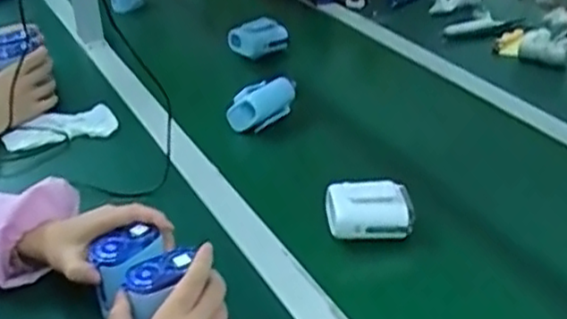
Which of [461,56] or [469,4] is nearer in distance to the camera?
[461,56]

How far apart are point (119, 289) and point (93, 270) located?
0.110 ft

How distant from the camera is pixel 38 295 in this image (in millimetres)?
715

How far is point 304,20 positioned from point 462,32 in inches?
12.66

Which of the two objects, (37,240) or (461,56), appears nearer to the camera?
(37,240)

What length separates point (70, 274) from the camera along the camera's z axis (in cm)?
63.8

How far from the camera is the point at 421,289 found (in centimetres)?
76.1

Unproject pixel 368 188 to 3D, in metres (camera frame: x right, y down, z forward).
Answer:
(0.088, 0.030, 0.750)

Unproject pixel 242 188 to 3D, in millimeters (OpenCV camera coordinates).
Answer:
(-56, 41, 984)

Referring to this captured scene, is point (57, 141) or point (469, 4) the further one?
point (469, 4)

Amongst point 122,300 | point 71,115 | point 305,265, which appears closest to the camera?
point 122,300

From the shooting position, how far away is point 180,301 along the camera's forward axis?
0.58 metres

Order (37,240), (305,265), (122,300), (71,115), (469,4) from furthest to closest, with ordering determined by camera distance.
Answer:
(469,4), (71,115), (305,265), (37,240), (122,300)

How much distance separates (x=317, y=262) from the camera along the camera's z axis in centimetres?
76.4

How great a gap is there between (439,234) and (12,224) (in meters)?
0.44

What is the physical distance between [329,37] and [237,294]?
81.6 centimetres

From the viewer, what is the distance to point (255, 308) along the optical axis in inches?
26.33

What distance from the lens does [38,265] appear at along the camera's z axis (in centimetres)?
73.0

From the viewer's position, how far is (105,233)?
25.49 inches

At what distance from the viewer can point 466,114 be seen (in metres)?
1.07

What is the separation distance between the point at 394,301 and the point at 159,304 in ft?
0.91

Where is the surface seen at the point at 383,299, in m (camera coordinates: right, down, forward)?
(0.105, 0.148, 0.757)

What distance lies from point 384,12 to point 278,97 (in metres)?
0.44
